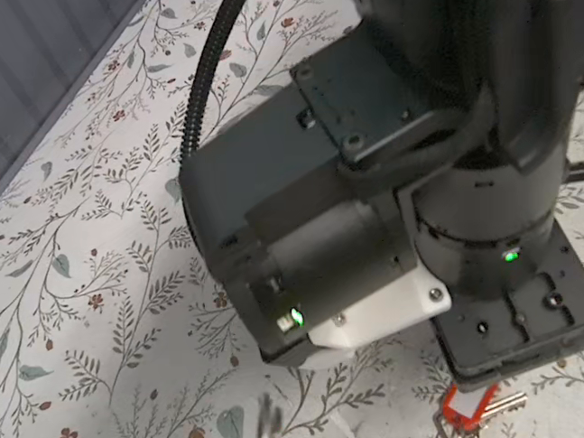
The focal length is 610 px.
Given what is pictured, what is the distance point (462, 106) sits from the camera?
0.562 feet

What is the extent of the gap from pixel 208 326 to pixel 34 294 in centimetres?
17.6

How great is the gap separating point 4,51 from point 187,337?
403mm

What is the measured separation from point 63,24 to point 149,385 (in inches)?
18.41

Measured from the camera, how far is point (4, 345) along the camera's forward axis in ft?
1.61

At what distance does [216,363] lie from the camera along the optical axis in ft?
1.40

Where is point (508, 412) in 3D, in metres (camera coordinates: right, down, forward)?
(0.121, 0.102, 0.353)

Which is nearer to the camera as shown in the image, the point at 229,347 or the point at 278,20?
the point at 229,347

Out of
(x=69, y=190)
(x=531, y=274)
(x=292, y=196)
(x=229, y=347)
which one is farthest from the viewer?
(x=69, y=190)

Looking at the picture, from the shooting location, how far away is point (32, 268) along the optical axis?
0.54m

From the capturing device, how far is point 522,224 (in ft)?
0.73

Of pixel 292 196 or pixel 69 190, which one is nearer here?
pixel 292 196

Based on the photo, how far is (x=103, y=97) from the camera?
66.4 centimetres

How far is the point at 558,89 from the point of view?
6.41 inches

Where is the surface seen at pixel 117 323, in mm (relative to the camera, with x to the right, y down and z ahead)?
(-138, 77, 471)

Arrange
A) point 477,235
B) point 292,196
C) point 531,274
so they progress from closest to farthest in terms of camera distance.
point 292,196 → point 477,235 → point 531,274

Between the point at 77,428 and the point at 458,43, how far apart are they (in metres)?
0.38

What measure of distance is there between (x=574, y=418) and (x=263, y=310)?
23.1cm

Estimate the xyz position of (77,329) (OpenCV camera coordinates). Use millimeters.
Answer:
(-174, 83, 480)

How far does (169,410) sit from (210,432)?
37 millimetres

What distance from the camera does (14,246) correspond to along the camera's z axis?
562 mm

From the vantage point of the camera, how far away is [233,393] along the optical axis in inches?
16.05

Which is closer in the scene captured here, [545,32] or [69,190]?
[545,32]
